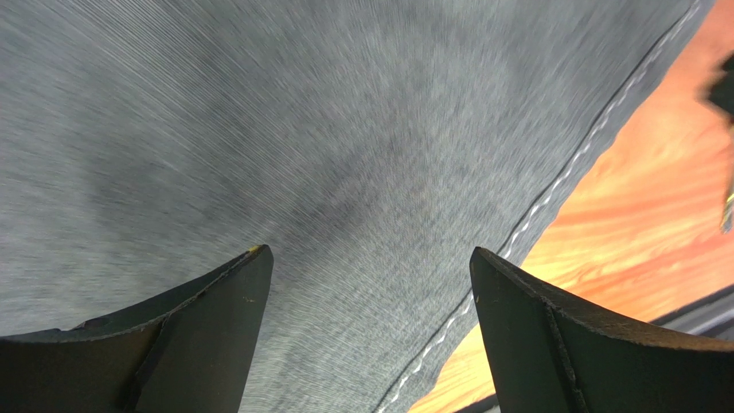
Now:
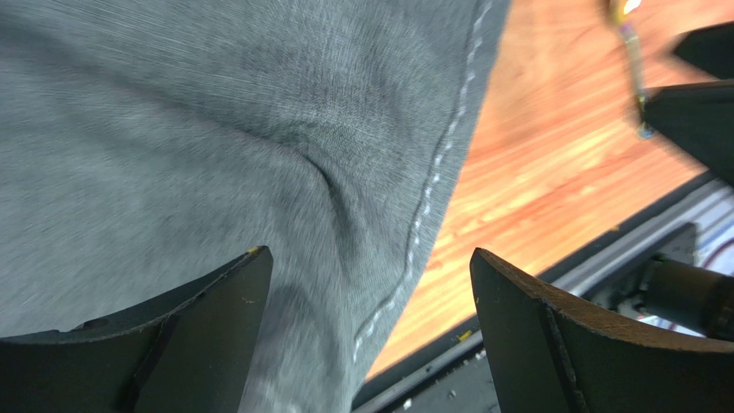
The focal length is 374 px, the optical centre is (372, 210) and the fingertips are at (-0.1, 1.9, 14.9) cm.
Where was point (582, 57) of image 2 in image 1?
[699, 150]
